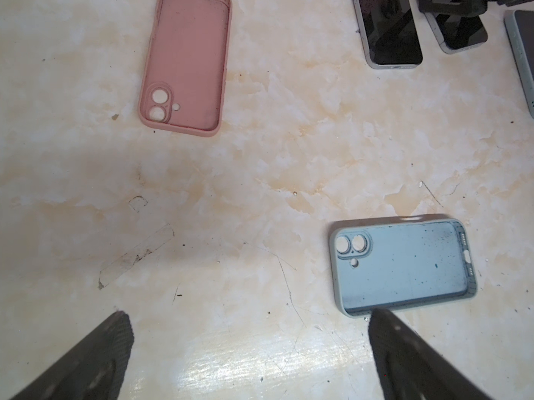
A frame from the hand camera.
Q: Suppose I mirror this picture across its vertical axis. Would the empty pink phone case near [185, 58] then appear on the right or left?
A: Right
Q: Which side of centre would the empty blue phone case near [400, 266] appear on in a copy of this photo wrongly mirrored left-to-right twice, right or left?
A: Right
